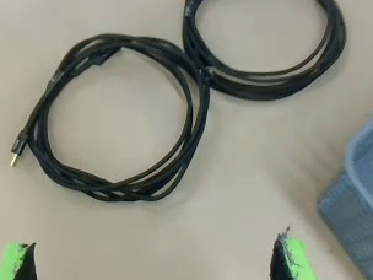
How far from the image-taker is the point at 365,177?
384 mm

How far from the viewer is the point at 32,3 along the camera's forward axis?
468 millimetres

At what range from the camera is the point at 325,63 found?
1.366 ft

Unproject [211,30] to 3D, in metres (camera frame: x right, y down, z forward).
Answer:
(0.027, -0.112, 0.446)

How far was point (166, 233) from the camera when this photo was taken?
1.248 feet

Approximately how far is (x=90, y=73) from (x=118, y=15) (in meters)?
0.074

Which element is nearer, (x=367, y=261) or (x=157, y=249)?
(x=367, y=261)

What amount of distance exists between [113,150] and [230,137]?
0.108 m

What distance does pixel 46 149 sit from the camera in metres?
0.402

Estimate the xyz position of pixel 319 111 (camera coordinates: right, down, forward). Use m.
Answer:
(0.128, -0.027, 0.412)

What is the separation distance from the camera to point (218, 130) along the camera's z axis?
16.12 inches

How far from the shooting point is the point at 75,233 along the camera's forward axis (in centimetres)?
38.2

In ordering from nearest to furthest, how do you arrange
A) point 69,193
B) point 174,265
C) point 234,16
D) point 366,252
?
point 366,252
point 174,265
point 69,193
point 234,16

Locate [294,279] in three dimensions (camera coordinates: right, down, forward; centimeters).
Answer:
(3.2, 4.0, 12.2)

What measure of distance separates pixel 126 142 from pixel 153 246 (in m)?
0.098

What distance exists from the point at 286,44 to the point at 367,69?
88 millimetres

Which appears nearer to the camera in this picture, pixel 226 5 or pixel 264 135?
pixel 264 135

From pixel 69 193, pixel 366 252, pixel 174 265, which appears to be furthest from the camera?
pixel 69 193

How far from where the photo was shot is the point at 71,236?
382 mm

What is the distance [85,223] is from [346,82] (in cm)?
28.4

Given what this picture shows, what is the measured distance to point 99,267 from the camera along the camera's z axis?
372 millimetres

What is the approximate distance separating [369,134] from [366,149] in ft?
0.239

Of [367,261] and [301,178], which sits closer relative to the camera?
[367,261]
